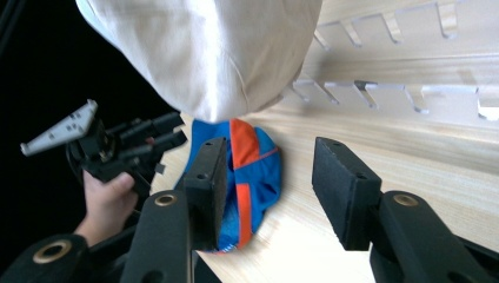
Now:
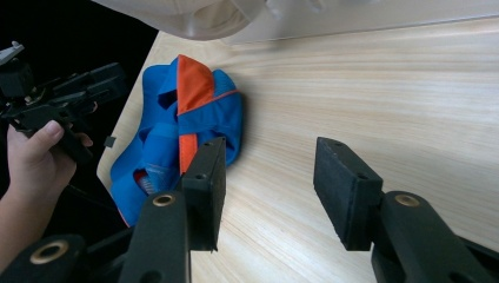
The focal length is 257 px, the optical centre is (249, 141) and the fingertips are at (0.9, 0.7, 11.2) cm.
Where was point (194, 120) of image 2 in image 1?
[246, 173]
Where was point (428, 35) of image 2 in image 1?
[411, 129]
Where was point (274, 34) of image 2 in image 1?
[303, 106]
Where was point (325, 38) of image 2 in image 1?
[341, 115]
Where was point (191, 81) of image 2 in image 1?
[241, 141]
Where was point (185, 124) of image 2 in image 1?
[239, 176]
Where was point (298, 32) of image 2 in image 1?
[320, 107]
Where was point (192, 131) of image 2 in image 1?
[245, 181]
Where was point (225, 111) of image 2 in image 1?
[269, 166]
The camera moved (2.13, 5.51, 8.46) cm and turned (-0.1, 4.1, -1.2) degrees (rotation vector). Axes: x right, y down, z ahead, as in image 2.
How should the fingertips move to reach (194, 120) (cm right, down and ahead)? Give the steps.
Match in image 1: (246, 173)
Lens distortion: small
Without the rotation = (246, 173) rotated by (0.1, -4.1, 1.2) degrees = (227, 172)
Shift in y = 172 - 120 = 52 px
Pixels from centre = 172 - 141 = 31 px
Depth = (focal length × move down - pixels from centre × move ahead) / shift = (257 × 5.51 - 31 × 8.46) / 52 = (1416.07 - 262.26) / 52 = 1153.81 / 52 = 22.2 cm
Right of the camera = (x - centre x) × depth / focal length = (194 - 249) × 22.2 / 257 = -4.8 cm
Down from the camera = (y - centre y) × depth / focal length = (120 - 141) × 22.2 / 257 = -1.8 cm
From the fingertips = (right, down, depth) - fingertips = (-4.8, -1.8, 22.2) - (0.9, 0.7, 11.2) = (-5.7, -2.5, 11.0) cm
Between the fingers? no
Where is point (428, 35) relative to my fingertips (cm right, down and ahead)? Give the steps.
Match in image 1: (411, 129)
Lens distortion: small
Without the rotation = (411, 129) rotated by (0.1, -4.1, 1.2) degrees = (387, 132)
Shift in y = 132 - 35 = 97 px
Pixels from centre = 132 - 141 = -9 px
Depth = (focal length × move down - pixels from centre × move ahead) / shift = (257 × 5.51 - (-9) × 8.46) / 97 = (1416.07 - (-76.14)) / 97 = 1492.21 / 97 = 15.4 cm
Right of the camera ≈ 10.9 cm
Down from the camera ≈ -6.4 cm
From the fingertips = (right, down, depth) - fingertips = (10.9, -6.4, 15.4) - (0.9, 0.7, 11.2) = (10.0, -7.1, 4.2) cm
Between the fingers? no
